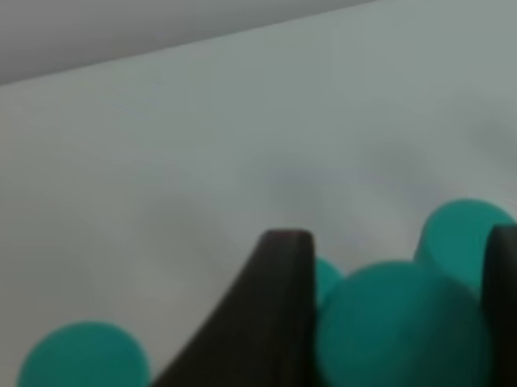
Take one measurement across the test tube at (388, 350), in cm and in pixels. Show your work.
True size ≈ 1.9 cm
Opposite edges: (315, 350), (489, 350)
Size in pixels = 489 - 315 = 174 px
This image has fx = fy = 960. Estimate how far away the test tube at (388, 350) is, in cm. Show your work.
Distance from the camera = focal length · true size / size in pixels = 960 · 1.9 / 174 = 10.5 cm
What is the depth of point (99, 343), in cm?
15.4
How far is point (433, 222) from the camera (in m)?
0.180
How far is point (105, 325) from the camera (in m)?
0.155
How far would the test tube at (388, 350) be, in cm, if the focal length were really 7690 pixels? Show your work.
Distance from the camera = focal length · true size / size in pixels = 7690 · 1.9 / 174 = 84.0 cm
